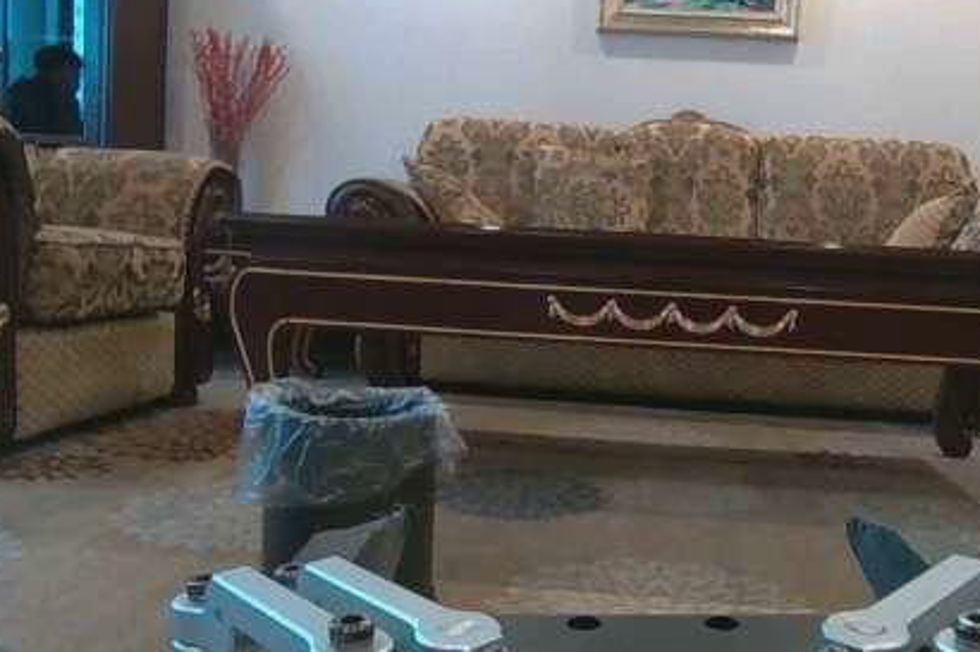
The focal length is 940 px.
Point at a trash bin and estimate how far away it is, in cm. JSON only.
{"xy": [338, 457], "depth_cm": 111.6}
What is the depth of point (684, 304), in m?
1.726
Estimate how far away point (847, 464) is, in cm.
226.4
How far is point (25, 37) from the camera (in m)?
3.591
